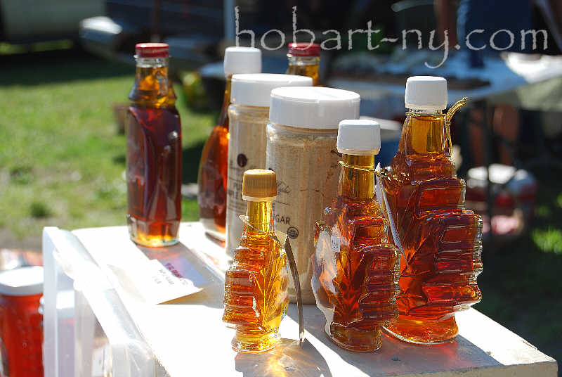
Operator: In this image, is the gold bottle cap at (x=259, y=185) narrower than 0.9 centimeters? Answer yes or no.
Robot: No.
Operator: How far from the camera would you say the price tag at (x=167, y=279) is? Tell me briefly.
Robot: In this image, the depth of the price tag at (x=167, y=279) is roughly 78.5 centimeters.
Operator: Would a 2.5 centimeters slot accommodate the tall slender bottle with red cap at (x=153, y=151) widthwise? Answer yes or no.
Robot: No.
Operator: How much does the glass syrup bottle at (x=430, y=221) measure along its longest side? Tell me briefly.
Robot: Measured along its longest side, the glass syrup bottle at (x=430, y=221) is about 17.5 centimeters.
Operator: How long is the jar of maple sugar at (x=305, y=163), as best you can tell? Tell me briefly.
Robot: Measured along its longest side, the jar of maple sugar at (x=305, y=163) is about 15.2 centimeters.
